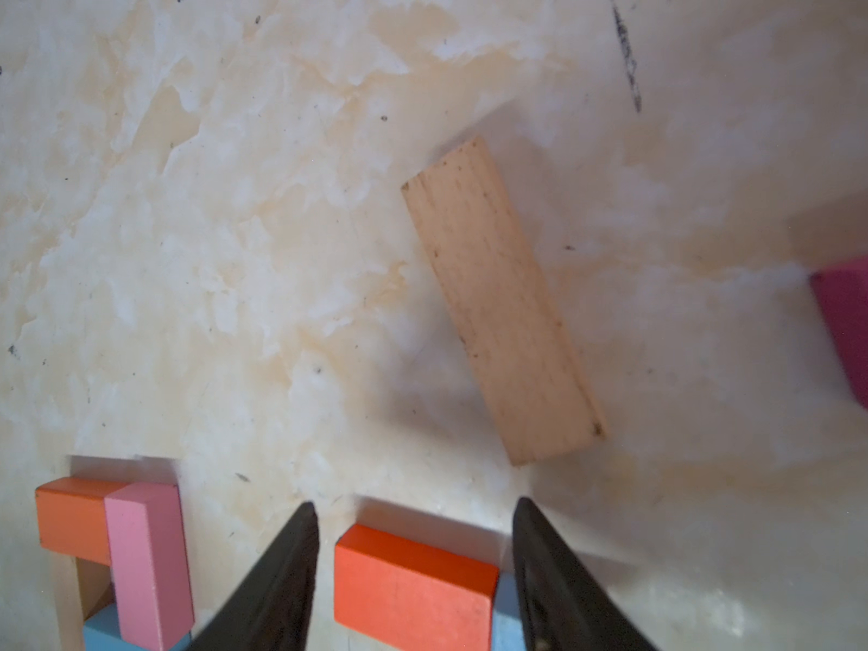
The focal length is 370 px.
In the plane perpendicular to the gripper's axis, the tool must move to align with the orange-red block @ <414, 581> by 0.1 inches right and 0.9 inches down.
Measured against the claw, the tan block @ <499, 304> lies right.
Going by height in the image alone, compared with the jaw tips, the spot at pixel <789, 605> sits lower.
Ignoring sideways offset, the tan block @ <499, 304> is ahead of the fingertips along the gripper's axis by 0.8 inches.
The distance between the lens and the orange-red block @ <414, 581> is 4.2 inches.
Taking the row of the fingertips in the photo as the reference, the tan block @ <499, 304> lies above it.
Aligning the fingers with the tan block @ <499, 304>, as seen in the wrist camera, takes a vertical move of 2.0 inches up.
